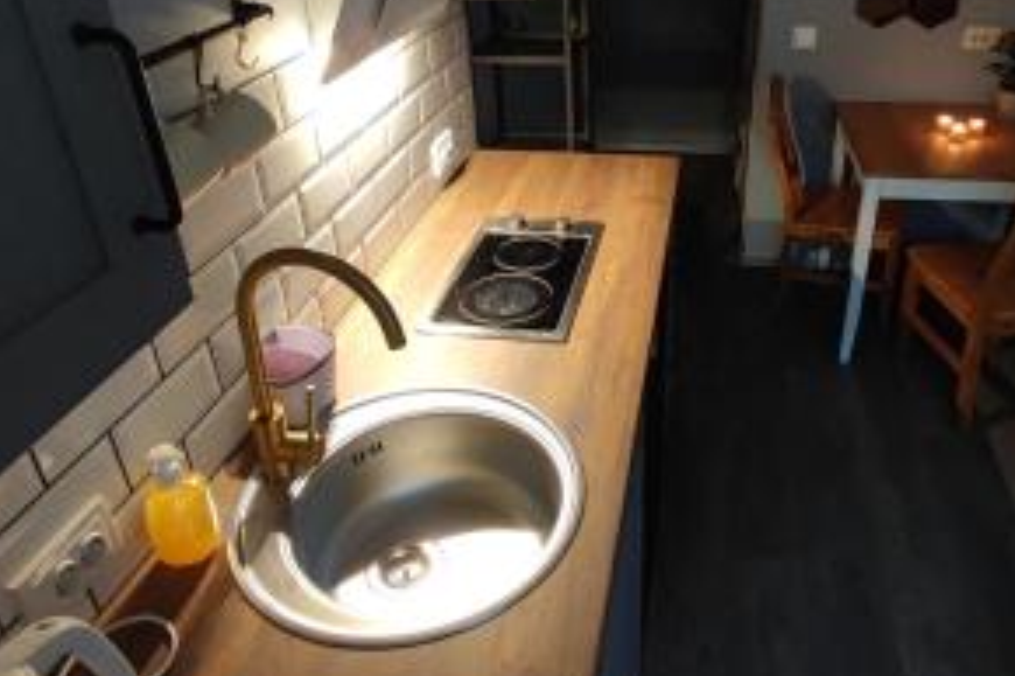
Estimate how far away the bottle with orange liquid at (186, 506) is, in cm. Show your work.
Endpoints: (166, 443), (188, 568)
Actual span ~ 15.5 cm
Apparent span = sqrt((188 - 166)**2 + (568 - 443)**2) = 127 px
Focal length ~ 790 px
Distance from the camera = focal length * actual span / apparent span = 790 * 15.5 / 127 = 96.4 cm
